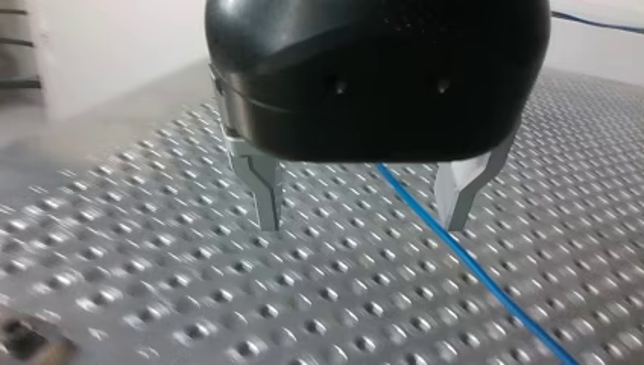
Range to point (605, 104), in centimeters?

~54.3 centimeters.

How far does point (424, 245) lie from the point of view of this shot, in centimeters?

~24.1 centimeters.

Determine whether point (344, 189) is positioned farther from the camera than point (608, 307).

Yes.

